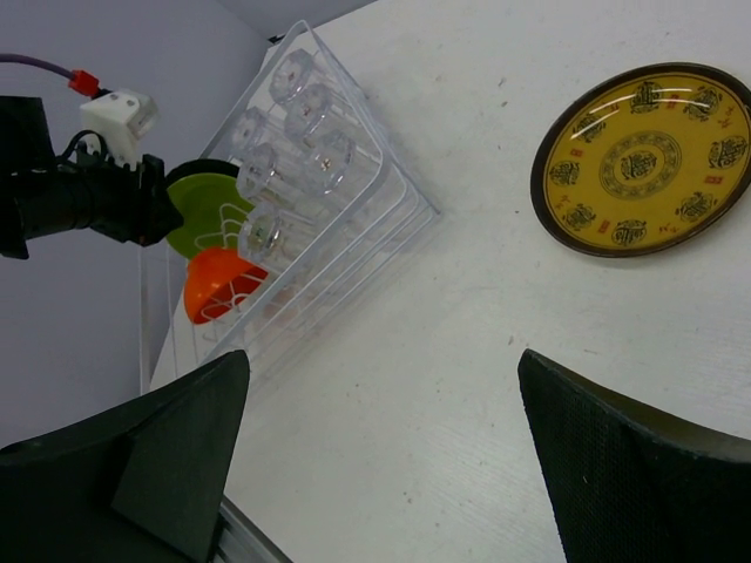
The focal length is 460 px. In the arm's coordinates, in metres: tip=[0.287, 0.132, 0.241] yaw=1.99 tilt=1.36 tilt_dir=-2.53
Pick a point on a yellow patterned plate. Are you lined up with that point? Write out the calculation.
Yellow patterned plate: pixel (640, 167)
Where the gripper would land, going straight down: (608, 416)
Offset right in the picture: about 0.057 m
Offset up in the picture: about 0.169 m
Picture right, in the arm's axes = (cos(yaw), sin(yaw)) = (cos(1.99), sin(1.99)) = (-0.407, 0.913)
Picture up, in the arm's axes = (-sin(yaw), cos(yaw)) = (-0.913, -0.407)
Move = offset right * picture right + offset up * picture up = 0.057 * (-0.407, 0.913) + 0.169 * (-0.913, -0.407) = (-0.177, -0.017) m
Goal = tip + move = (0.287, 0.132) + (-0.177, -0.017) = (0.110, 0.115) m
Length of the move = sqrt((-0.177)^2 + (-0.017)^2) = 0.178 m
Lined up (within 0.02 m)? 0.178 >= 0.02, so no
